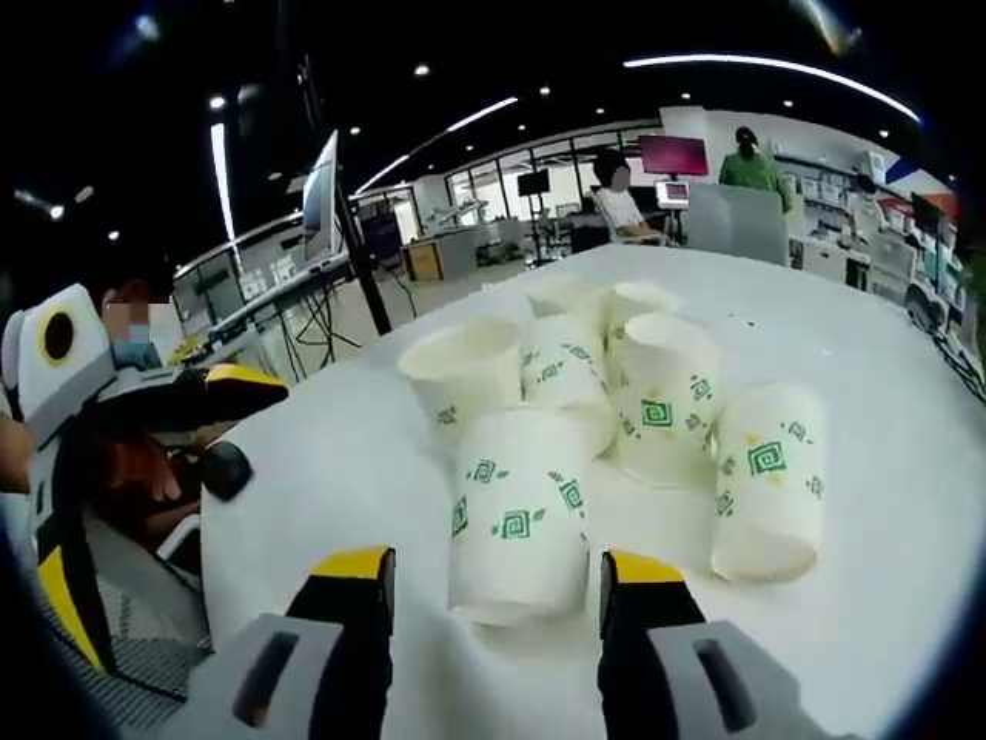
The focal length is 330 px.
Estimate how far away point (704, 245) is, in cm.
107.6
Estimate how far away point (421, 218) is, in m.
5.117
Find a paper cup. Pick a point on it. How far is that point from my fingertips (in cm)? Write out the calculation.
Where the fingertips would meet: pixel (521, 529), depth ≈ 12.8 cm
Paper cup: pixel (481, 384), depth ≈ 16.1 cm
Ahead = object depth - fingertip depth = 16.1 - 12.8 = 3.3 cm
Right of the fingertips ≈ -1.8 cm
Down from the fingertips ≈ -6.1 cm
Straight-line distance = √(ahead² + right² + down²) = √(3.3² + (-1.8)² + (-6.1)²) = 7.2 cm
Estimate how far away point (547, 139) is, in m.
4.066
